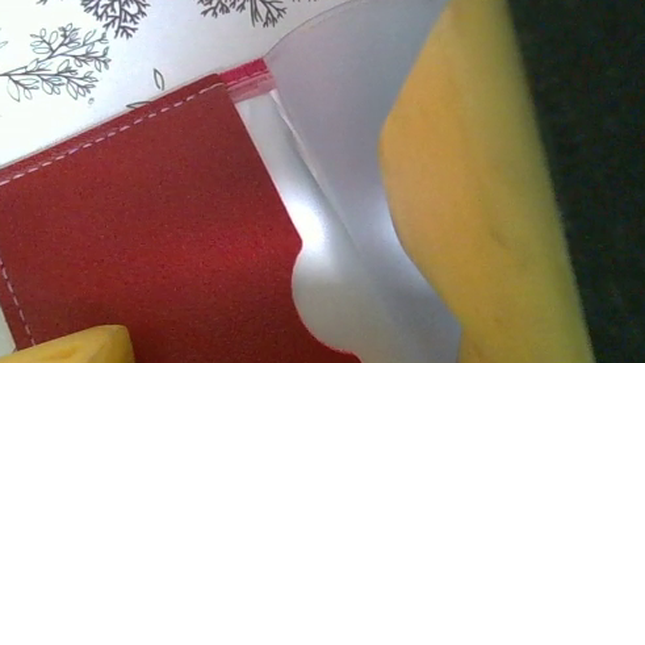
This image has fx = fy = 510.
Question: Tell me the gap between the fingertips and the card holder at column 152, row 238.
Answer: around 1.4 inches

